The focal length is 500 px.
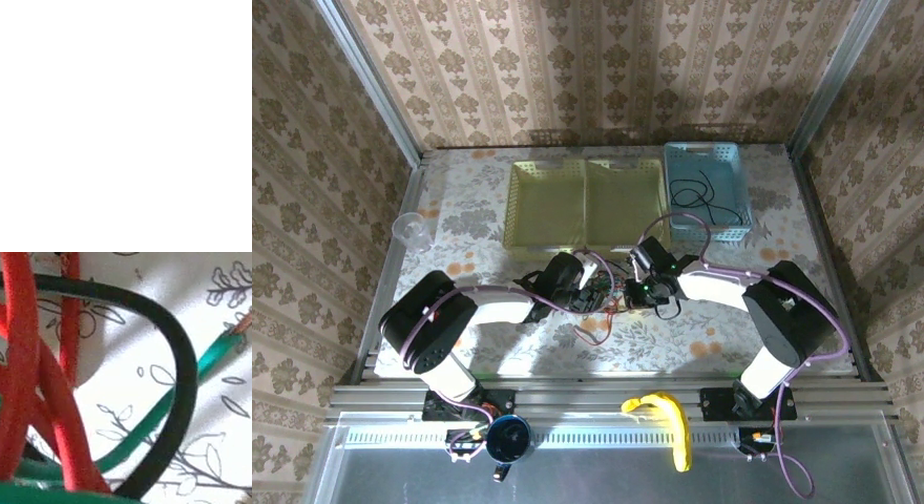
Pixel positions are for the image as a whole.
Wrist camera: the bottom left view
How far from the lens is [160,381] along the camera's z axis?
0.290ft

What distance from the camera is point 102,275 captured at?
0.091 metres

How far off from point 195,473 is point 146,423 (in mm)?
13

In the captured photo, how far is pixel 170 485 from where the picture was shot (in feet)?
0.295

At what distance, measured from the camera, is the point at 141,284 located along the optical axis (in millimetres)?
88

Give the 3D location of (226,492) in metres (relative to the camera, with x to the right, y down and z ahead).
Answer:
(0.018, 0.020, 0.085)

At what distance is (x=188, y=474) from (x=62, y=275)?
0.043 m

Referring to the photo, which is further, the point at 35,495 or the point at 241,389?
the point at 241,389

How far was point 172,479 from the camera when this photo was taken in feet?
0.293

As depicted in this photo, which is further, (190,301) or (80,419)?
(190,301)

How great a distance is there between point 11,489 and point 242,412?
4.3cm

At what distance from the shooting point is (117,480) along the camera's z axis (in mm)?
94

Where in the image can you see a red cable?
[20,313]

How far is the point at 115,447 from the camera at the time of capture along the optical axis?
0.093 m

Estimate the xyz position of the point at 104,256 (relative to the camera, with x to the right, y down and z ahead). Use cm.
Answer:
(-0.4, -2.1, 9.0)

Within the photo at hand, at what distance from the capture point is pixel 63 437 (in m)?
0.064
